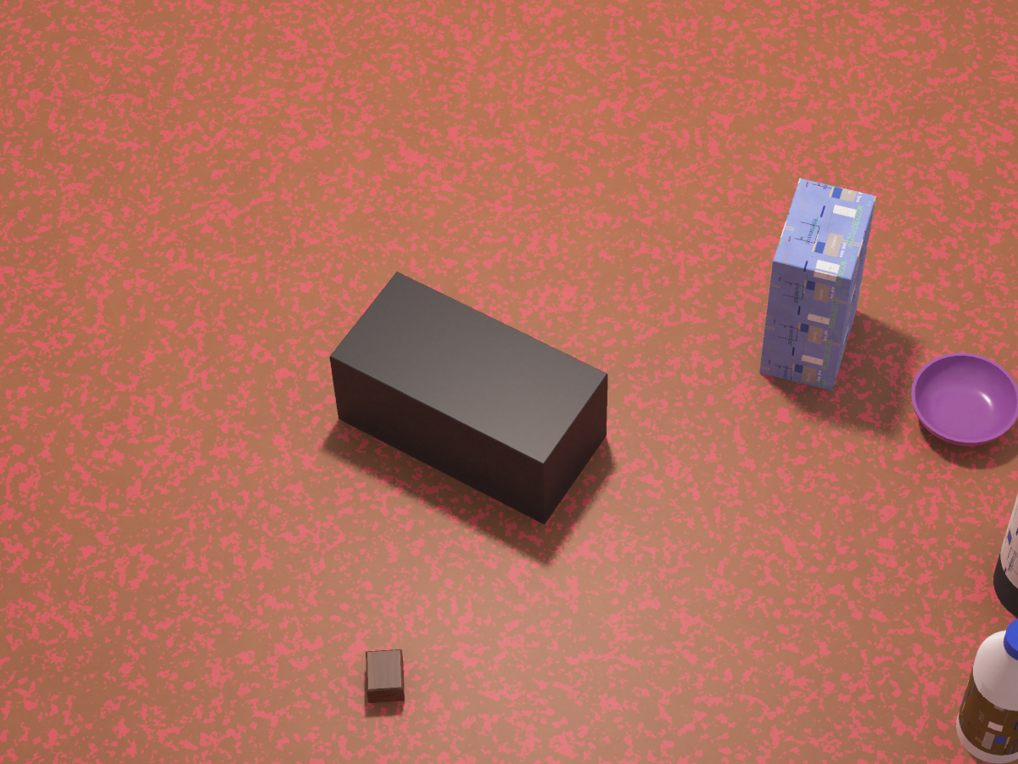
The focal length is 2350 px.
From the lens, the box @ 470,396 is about 6.4 feet away.
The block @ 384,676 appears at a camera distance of 6.2 feet.
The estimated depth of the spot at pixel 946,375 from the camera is 6.7 feet.
